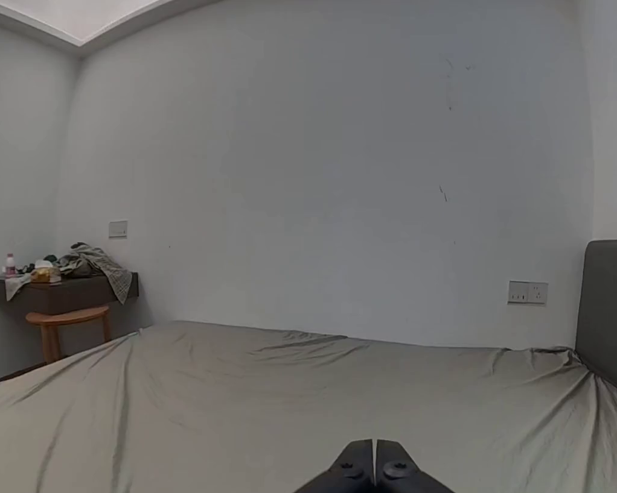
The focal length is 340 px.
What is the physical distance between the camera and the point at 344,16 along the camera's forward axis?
150.0 centimetres

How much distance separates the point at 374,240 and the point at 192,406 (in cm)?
97.0

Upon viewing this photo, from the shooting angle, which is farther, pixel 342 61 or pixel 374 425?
pixel 342 61

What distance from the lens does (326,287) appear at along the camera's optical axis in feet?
4.96

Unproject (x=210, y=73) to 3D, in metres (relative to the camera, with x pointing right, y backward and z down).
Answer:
(-0.565, -1.730, -0.951)

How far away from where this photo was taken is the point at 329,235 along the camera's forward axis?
150.9 cm

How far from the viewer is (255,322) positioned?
162.7 cm

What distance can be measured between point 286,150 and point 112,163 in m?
1.21

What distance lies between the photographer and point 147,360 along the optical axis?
1.14 m

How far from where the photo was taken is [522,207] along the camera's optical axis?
4.076ft

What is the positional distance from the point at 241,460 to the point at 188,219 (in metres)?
1.38

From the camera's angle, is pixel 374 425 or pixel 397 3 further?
pixel 397 3

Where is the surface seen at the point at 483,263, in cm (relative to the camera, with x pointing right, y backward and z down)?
(72.1, -129.6, 5.9)

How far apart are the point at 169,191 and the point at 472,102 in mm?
1555

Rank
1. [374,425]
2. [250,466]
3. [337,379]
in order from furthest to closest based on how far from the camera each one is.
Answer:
[337,379]
[374,425]
[250,466]

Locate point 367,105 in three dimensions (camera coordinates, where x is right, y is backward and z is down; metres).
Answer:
(0.242, -1.459, -0.639)

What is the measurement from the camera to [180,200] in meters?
1.77

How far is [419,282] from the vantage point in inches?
54.40

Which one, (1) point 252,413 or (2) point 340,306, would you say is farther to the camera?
(2) point 340,306

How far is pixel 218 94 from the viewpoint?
67.16 inches

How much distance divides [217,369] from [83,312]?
0.85m

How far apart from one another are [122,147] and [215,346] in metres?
1.42

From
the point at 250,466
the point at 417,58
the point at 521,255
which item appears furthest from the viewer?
the point at 417,58
